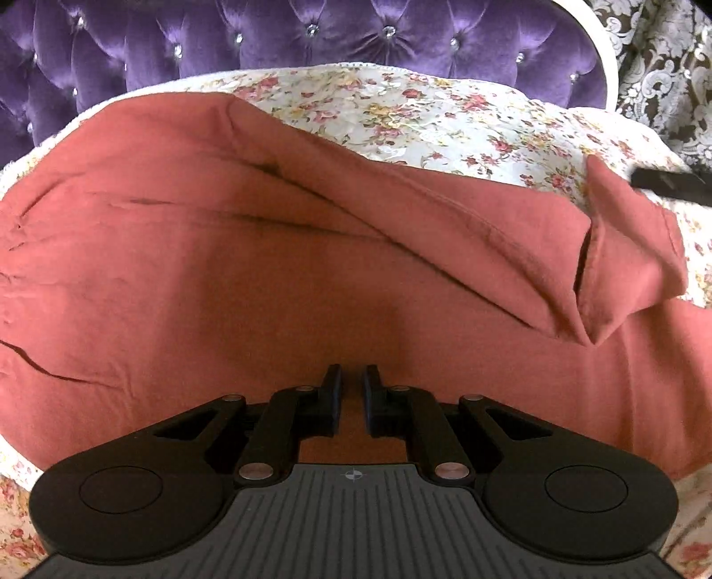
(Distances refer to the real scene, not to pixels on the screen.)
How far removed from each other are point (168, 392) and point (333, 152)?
0.171 meters

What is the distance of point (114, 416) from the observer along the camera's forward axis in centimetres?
14.0

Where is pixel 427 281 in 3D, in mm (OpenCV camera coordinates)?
(43, -9, 186)

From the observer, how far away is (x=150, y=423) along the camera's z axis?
0.141 meters

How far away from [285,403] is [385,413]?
0.096ft

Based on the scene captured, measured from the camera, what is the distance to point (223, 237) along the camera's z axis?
19.2 cm

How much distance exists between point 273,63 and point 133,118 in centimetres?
24.3

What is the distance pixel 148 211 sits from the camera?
20.1cm

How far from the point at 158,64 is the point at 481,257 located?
1.645 ft

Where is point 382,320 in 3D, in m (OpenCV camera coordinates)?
(0.015, 0.012, 0.173)

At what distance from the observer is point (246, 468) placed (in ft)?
0.197

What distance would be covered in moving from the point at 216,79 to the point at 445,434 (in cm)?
44.4

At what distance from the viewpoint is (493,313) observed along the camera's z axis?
0.178 m

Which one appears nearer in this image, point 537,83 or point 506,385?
point 506,385

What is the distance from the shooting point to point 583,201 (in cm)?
24.5

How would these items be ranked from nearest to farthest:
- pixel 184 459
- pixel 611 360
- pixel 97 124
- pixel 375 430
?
pixel 184 459
pixel 375 430
pixel 611 360
pixel 97 124

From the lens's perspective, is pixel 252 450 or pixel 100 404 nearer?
pixel 252 450

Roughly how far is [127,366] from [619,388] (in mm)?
300

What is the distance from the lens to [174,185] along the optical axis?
20.2 centimetres

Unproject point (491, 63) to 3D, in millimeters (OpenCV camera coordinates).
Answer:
(190, -321, 343)

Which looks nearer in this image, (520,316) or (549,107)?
(520,316)

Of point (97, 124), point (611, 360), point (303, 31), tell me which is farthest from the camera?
point (303, 31)

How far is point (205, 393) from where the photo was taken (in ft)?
0.497
